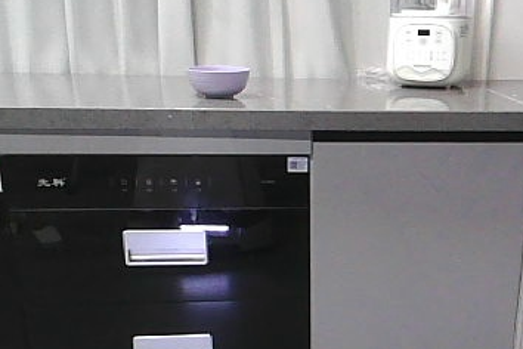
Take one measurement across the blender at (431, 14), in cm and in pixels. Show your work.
True size ≈ 18.7 cm
Opposite edges: (392, 12), (470, 16)
Size in pixels = √((470 − 392)² + (16 − 12)²) = 78 px
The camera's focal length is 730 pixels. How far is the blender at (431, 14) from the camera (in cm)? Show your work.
Distance from the camera = focal length × true size / size in pixels = 730 × 18.7 / 78 = 175.0 cm
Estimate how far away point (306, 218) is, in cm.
150.9
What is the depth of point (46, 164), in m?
1.409
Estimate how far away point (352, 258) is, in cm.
154.9
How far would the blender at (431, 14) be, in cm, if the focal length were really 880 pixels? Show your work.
Distance from the camera = focal length × true size / size in pixels = 880 × 18.7 / 78 = 211.0 cm
